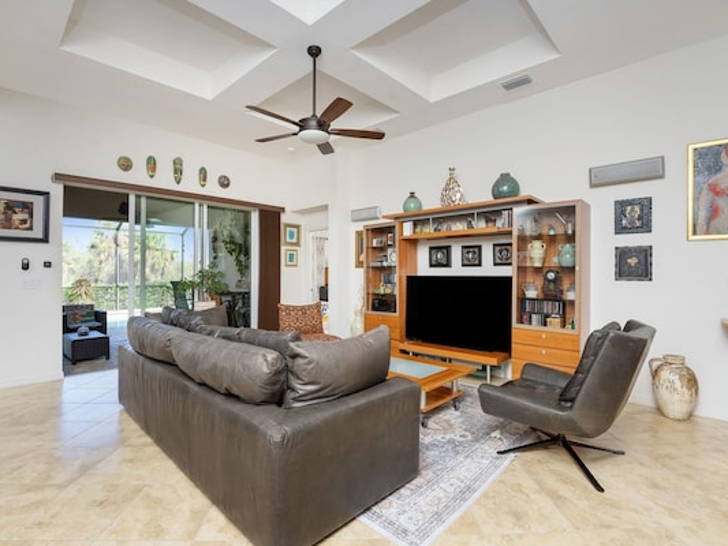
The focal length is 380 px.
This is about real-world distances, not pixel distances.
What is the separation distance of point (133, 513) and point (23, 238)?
3.71 metres

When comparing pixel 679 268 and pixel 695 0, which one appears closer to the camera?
pixel 695 0

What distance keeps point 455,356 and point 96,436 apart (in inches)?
130

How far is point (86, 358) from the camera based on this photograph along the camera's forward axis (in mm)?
4979

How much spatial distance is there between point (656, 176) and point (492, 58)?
6.15 feet

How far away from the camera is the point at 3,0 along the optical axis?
2.59m

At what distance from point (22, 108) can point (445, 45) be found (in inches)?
178

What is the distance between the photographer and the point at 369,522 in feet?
6.00

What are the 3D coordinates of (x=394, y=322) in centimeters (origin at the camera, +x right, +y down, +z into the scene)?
(39, 64, 489)

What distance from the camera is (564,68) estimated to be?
3503 mm

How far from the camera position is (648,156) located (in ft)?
11.1

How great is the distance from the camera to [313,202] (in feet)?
20.2

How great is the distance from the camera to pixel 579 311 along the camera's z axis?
11.6ft

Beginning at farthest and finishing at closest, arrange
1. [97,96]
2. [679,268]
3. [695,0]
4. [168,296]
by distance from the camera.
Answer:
[168,296] > [97,96] > [679,268] > [695,0]

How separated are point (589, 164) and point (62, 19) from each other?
4656mm

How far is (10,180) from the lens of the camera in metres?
4.02

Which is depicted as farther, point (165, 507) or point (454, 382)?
point (454, 382)

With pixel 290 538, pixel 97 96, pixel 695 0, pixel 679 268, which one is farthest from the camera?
pixel 97 96

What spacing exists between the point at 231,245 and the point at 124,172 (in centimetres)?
179

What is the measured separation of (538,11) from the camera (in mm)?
2729

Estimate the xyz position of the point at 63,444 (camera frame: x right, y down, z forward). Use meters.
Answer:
(-2.11, 1.20, 2.66)

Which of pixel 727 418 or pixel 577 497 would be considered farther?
pixel 727 418

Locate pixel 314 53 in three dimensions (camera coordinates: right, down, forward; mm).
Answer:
(-421, -1887, 3213)
